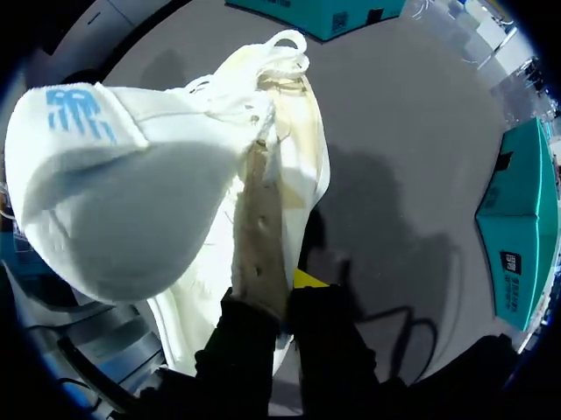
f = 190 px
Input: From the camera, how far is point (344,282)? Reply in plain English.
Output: It's roughly 21.1 cm from the lens.
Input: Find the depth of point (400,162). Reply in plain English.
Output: It's about 20.9 cm away.
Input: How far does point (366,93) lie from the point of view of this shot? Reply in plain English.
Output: Point (366,93) sits about 21.8 cm away.
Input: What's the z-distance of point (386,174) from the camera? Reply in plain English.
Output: The camera is 21.1 cm from point (386,174).
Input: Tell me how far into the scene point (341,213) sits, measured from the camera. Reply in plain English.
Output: Depth: 21.6 cm.
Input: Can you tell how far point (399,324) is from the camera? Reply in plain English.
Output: Roughly 19.4 cm from the viewpoint.
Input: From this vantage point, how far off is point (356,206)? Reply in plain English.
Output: Close to 21.4 cm.
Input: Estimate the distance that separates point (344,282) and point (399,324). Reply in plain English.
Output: Just about 12.9 cm.
